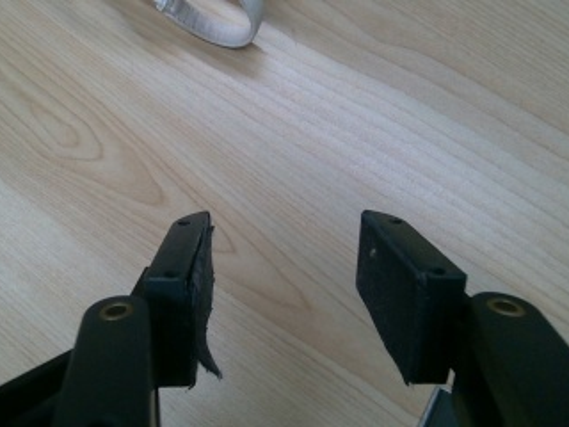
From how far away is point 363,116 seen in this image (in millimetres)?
182

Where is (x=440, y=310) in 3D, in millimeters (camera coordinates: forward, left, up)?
(74, -29, -18)

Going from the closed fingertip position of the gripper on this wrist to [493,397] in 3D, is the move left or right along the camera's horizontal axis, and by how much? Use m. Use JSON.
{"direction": "right", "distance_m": 0.031}

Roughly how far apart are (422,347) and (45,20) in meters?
0.220

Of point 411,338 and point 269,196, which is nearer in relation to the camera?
point 411,338

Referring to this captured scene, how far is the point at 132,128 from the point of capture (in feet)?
0.579

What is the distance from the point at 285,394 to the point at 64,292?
0.344 ft

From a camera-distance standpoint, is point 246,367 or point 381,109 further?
point 381,109

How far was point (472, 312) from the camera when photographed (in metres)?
0.071

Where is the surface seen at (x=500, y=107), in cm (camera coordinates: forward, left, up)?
(18.5, -9.9, 4.9)

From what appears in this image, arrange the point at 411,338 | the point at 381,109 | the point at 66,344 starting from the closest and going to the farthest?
the point at 411,338, the point at 66,344, the point at 381,109

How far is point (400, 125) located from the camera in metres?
0.181

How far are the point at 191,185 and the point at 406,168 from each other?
0.319 ft

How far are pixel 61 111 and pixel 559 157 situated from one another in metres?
0.230

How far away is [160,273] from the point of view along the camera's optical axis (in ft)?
0.237

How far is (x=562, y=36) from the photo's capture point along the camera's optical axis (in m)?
0.192

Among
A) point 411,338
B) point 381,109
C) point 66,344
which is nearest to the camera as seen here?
point 411,338

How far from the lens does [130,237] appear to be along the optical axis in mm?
168

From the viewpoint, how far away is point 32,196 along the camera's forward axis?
0.169 metres

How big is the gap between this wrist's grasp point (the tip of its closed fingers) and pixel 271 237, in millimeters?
58

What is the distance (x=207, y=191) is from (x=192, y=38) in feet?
0.254

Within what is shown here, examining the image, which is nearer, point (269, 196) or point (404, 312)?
point (404, 312)

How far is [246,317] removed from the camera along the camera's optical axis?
0.539 ft

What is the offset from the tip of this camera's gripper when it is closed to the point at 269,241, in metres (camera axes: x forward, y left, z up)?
(0.057, 0.007, -0.006)

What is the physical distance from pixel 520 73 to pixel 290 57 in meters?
0.107

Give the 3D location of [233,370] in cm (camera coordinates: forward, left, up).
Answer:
(16.1, 2.1, -6.6)

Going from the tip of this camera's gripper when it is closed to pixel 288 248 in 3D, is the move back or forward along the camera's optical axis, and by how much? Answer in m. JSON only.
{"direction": "forward", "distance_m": 0.057}
